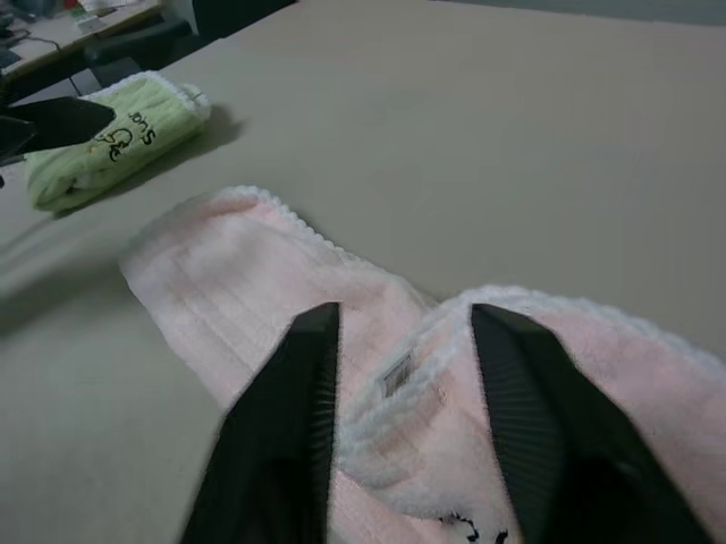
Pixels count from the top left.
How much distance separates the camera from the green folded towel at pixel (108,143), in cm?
37.5 centimeters, roughly.
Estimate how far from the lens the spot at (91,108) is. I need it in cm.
The spot at (91,108) sits about 27.4 centimeters away.
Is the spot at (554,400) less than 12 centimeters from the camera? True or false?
true
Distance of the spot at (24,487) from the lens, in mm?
About 204 millimeters from the camera.
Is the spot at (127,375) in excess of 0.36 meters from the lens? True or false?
false
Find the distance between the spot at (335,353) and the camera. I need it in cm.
Roughly 8.5 centimeters.
